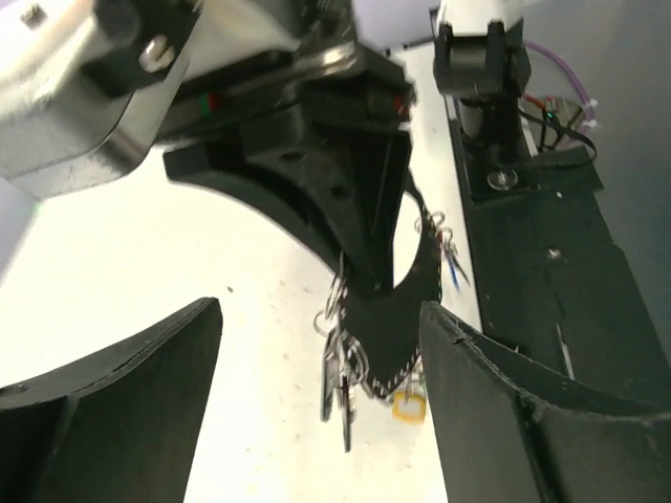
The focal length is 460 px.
Question: what is distance of the spot at pixel (x=555, y=26) to the camera
(Unit: mm) A rough figure will do.
Answer: 622 mm

Question: For this image, determine the depth of the spot at pixel (x=106, y=82). (Unit: mm) A rough figure will do.
Answer: 86 mm

Question: At what distance from the camera does the spot at pixel (x=462, y=339) appear in mm? A rough figure will do.
Answer: 106 mm

Question: I'd like to know which is nearer the camera: the spot at pixel (x=295, y=305) or the spot at pixel (x=74, y=144).
Answer: the spot at pixel (x=74, y=144)

Question: camera to the spot at pixel (x=182, y=413) distance pls
(Unit: mm) A rough figure will do.
Answer: 113 mm

Question: What's the as-the-crow-flies distance from the spot at pixel (x=164, y=23) to the spot at pixel (x=182, y=413) in mm? A rough figure will do.
Answer: 90 mm

Question: How far does the spot at pixel (x=164, y=23) lie from the point of view of this shot in mm? A rough figure will do.
Answer: 93 mm

